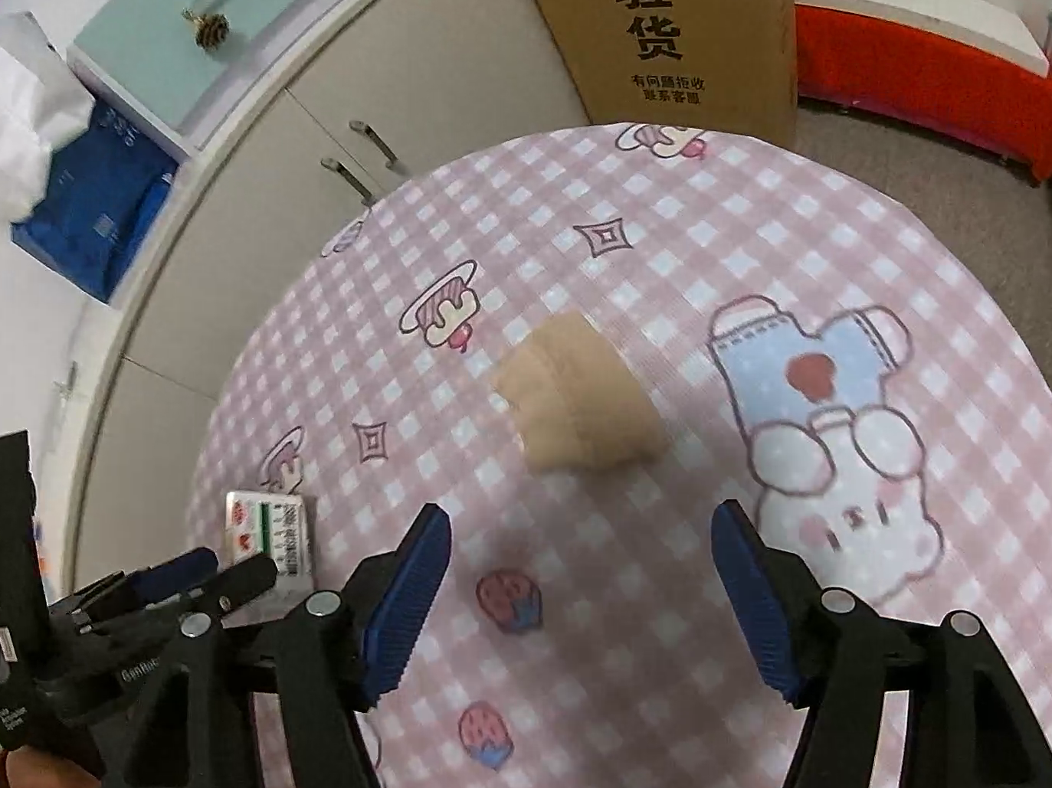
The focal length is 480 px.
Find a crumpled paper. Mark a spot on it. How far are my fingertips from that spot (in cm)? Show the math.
Where the fingertips would meet: pixel (587, 519), depth ≈ 12.9 cm
Crumpled paper: pixel (578, 406), depth ≈ 17.3 cm
Ahead = object depth - fingertip depth = 17.3 - 12.9 = 4.4 cm
Right of the fingertips ≈ -0.3 cm
Down from the fingertips ≈ -3.0 cm
Distance = √(ahead² + right² + down²) = √(4.4² + (-0.3)² + (-3.0)²) = 5.3 cm
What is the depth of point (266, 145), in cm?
42.9
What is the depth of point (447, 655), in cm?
17.9
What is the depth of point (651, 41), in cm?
70.7
